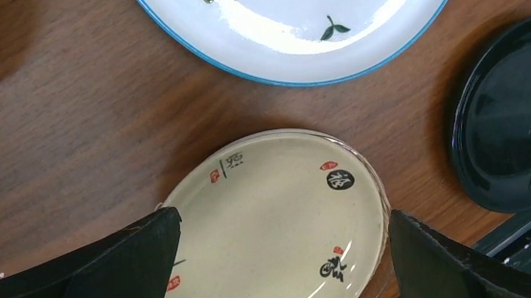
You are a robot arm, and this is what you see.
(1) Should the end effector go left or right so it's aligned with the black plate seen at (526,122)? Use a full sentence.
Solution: In the photo, the black plate seen at (526,122) is found to the right of the gripper.
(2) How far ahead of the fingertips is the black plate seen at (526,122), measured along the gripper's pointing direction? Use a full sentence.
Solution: The fingertips would draw level with the black plate seen at (526,122) after a forward move of 130 millimetres.
